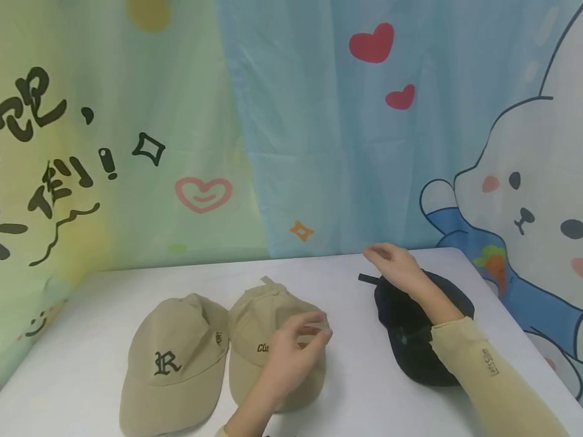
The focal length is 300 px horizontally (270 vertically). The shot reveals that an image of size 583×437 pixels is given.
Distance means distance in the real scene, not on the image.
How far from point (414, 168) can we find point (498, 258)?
12.75 inches

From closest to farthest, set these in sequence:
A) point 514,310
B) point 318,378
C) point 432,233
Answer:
point 318,378 → point 514,310 → point 432,233

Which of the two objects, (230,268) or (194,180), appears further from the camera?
(230,268)

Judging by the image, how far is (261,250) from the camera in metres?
0.810

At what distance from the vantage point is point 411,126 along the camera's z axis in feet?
1.970

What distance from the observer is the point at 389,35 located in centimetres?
50.1

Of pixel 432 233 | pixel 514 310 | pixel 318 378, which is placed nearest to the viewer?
pixel 318 378

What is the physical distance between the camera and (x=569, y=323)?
20.34 inches

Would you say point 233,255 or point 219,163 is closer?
point 219,163

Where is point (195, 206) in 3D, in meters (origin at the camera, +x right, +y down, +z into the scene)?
(-0.218, -0.031, 0.704)

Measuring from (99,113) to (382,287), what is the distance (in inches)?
26.27

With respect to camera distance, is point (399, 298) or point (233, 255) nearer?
point (399, 298)

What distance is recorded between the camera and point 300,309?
0.567 meters

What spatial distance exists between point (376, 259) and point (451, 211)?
34.1cm

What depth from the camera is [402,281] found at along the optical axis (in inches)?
18.84

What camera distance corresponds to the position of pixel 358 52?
0.508 m

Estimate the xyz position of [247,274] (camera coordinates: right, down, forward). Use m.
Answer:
(-0.111, 0.158, 0.765)

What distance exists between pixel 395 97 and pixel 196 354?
64.1cm

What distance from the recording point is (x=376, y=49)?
0.508 metres

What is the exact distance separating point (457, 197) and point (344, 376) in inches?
19.03

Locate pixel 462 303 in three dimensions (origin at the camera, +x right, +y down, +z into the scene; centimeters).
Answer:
(34.6, 19.3, 58.4)

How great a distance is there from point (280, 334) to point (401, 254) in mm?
246

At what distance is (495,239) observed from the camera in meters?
0.674
